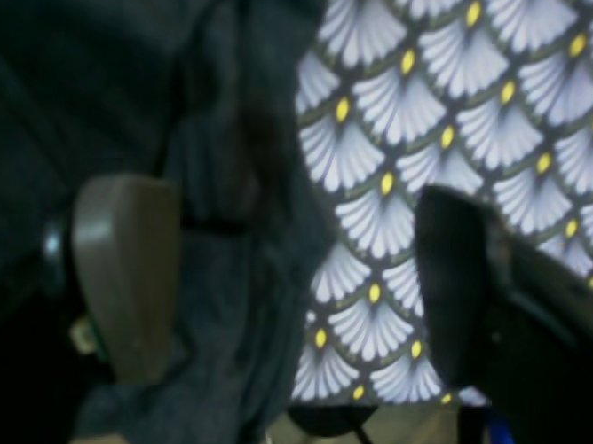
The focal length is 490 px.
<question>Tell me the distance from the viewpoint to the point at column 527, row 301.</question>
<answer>7.4 cm</answer>
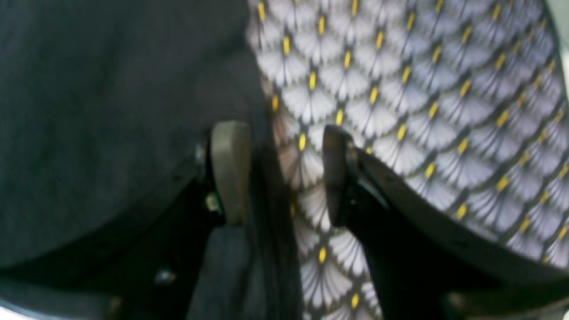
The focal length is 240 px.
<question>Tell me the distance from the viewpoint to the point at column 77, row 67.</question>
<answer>13.2 cm</answer>
